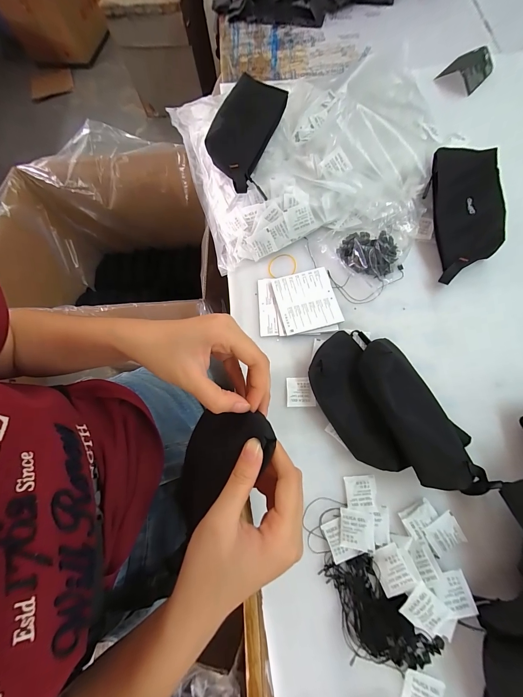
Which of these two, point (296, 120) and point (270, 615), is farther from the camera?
point (296, 120)

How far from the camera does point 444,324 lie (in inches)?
16.65

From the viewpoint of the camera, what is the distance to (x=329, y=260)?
45.0cm

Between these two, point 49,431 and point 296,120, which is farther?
point 296,120

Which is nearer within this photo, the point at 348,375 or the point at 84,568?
the point at 84,568

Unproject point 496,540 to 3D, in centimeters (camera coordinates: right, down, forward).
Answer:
(27.9, 22.8, 32.5)

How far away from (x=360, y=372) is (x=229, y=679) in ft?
1.763

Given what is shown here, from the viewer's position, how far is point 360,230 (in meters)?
0.463

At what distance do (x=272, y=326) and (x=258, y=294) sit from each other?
0.207 feet

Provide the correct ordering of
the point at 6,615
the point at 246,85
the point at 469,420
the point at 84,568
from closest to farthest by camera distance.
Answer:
the point at 6,615, the point at 84,568, the point at 469,420, the point at 246,85

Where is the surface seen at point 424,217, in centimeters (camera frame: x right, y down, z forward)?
(27.5, -22.1, 46.3)

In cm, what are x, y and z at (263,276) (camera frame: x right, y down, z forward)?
(0.3, -12.1, 45.9)

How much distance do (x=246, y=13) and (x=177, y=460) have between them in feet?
3.458

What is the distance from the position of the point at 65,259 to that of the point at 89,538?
1.088 m

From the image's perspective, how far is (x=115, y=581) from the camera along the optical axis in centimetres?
25.2

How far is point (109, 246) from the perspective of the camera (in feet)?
3.578

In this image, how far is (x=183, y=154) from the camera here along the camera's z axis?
79.8 centimetres

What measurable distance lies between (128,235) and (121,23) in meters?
1.200

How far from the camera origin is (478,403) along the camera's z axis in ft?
1.263

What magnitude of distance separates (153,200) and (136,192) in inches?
1.97

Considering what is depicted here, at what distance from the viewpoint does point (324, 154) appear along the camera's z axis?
17.10 inches

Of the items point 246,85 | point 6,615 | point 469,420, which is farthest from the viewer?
point 246,85

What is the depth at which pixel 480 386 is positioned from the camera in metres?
0.395
